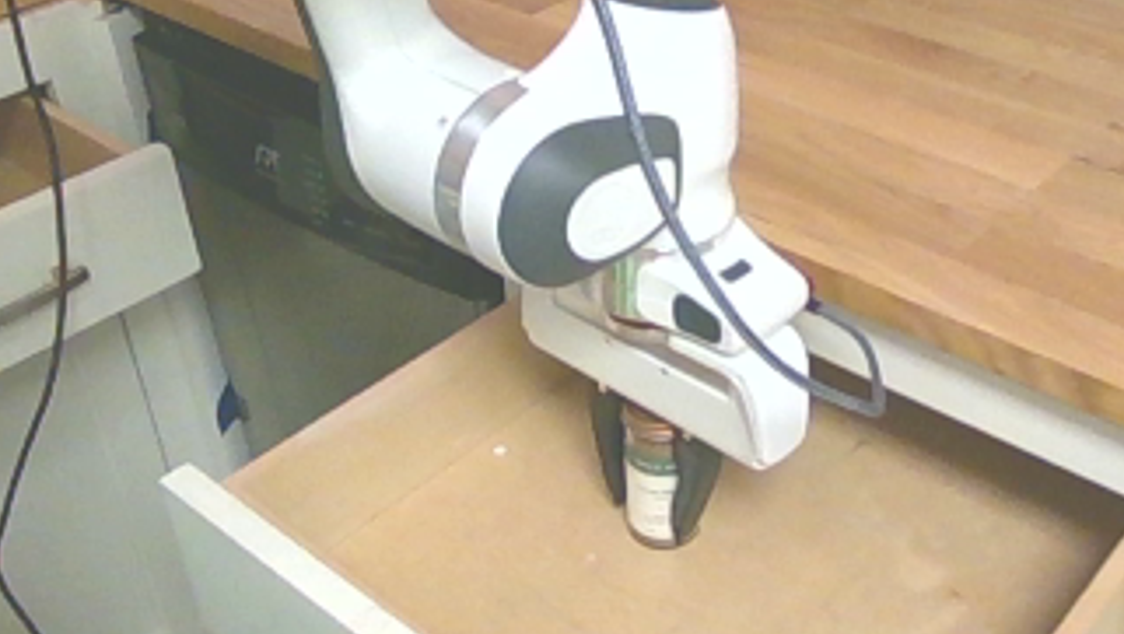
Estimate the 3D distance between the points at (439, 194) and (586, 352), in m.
0.20
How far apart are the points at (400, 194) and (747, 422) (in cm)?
22.3
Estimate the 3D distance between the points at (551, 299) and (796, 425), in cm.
17.4
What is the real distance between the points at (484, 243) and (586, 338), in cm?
18.5
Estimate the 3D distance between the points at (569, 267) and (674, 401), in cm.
16.7
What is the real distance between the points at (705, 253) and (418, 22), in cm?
19.1
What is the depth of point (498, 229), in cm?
62.9
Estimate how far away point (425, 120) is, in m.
0.66
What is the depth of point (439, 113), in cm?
65.4
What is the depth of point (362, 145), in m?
0.68
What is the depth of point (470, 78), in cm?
66.5
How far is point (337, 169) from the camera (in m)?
0.70
